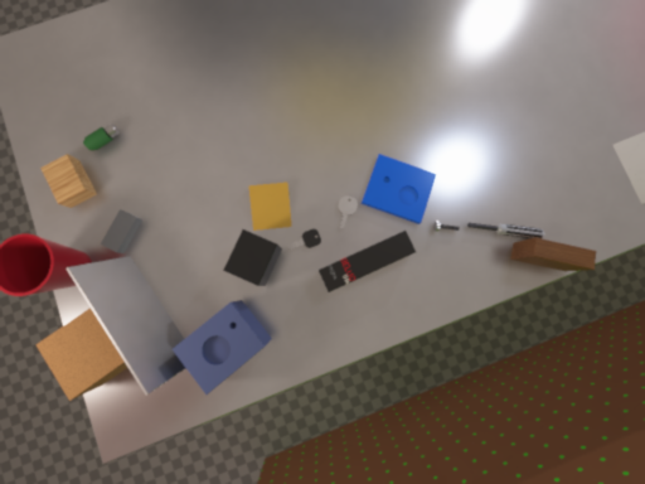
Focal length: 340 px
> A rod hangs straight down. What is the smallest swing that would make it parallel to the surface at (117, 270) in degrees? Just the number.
24
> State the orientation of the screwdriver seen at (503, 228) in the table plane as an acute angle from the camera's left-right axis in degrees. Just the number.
7
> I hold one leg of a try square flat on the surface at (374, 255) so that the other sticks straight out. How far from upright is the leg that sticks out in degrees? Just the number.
0
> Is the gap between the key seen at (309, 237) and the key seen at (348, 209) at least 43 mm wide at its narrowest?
no
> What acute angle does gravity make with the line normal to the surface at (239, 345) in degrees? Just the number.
0
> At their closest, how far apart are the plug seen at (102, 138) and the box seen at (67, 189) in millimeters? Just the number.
22
